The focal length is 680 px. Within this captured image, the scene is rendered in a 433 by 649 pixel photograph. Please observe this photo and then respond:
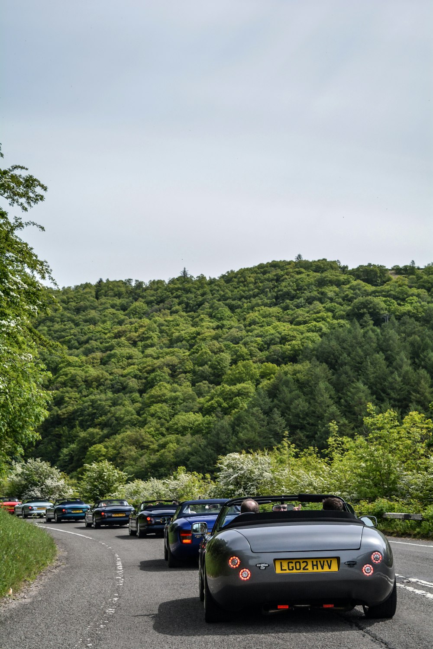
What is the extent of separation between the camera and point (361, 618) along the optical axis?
6672 millimetres

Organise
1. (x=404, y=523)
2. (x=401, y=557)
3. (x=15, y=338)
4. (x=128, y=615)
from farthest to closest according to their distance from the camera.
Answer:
(x=404, y=523) > (x=15, y=338) > (x=401, y=557) > (x=128, y=615)

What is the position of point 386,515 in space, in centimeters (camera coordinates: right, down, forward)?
(534, 599, 2139)

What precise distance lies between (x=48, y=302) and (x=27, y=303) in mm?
2018

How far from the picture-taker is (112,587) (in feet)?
33.3

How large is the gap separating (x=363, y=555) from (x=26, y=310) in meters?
12.3

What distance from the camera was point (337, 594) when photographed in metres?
5.95

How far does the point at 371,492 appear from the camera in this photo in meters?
27.4

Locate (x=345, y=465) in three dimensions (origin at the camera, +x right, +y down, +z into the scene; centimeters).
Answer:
(579, 634, 3062)

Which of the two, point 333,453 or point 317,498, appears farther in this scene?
point 333,453

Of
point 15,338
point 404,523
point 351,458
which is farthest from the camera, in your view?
point 351,458

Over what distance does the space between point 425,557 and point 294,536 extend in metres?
7.92

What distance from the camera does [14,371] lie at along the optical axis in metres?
16.6

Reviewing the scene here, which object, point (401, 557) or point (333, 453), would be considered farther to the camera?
point (333, 453)

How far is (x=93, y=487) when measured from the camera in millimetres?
63594

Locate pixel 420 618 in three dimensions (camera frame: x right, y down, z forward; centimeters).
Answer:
(195, 282, 654)

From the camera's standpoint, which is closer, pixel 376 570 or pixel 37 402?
pixel 376 570

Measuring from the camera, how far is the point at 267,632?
19.9 ft

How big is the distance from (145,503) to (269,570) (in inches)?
748

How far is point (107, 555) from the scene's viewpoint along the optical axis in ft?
54.3

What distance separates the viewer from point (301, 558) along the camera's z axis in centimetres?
599

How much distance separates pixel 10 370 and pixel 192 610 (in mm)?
9721

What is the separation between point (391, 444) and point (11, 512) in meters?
34.2
